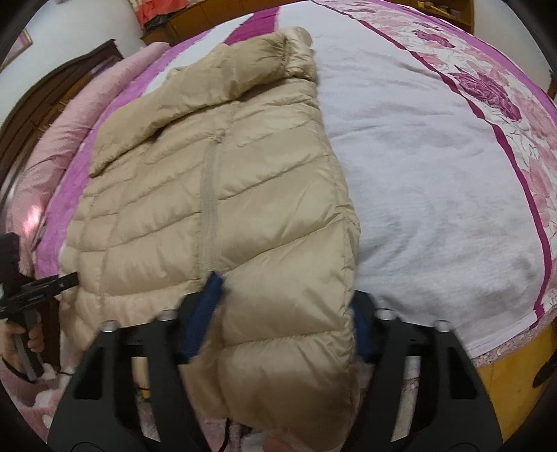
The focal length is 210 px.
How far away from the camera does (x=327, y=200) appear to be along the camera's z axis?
0.320 feet

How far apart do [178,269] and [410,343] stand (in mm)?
126

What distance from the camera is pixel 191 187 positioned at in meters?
0.146

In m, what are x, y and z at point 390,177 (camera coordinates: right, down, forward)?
(0.080, -0.031, 0.131)

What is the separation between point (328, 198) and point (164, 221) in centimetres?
11.6

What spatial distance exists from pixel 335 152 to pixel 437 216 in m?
0.091

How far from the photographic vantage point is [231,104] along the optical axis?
0.211 m

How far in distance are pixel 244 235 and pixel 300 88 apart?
169mm

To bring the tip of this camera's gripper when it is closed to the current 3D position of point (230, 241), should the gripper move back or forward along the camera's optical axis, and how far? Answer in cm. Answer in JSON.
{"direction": "back", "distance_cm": 2.0}

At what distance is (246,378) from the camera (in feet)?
0.257

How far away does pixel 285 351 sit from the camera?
0.078 meters

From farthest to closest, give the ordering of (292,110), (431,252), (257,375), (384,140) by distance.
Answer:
1. (292,110)
2. (384,140)
3. (431,252)
4. (257,375)

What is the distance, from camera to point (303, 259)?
90mm

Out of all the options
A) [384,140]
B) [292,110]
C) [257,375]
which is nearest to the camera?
[257,375]

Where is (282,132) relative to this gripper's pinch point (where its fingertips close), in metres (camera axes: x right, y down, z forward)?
(0.004, -0.103, 0.020)

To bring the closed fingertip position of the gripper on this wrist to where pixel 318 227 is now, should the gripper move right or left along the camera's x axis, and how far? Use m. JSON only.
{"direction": "right", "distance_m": 0.019}

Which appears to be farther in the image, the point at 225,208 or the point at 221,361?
the point at 225,208

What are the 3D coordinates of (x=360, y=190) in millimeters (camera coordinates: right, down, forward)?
(57, -22, 134)

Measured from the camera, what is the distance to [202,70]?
22.1cm

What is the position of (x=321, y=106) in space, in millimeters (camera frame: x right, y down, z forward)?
(45, -115, 185)

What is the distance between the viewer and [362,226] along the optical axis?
0.121 metres

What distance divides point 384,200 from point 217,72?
0.796 feet

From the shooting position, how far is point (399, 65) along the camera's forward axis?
0.616 ft

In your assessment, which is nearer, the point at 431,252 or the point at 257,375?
the point at 257,375

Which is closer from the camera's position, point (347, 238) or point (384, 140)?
point (347, 238)

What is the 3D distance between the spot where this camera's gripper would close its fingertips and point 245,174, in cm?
7.0

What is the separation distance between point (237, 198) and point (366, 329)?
96mm
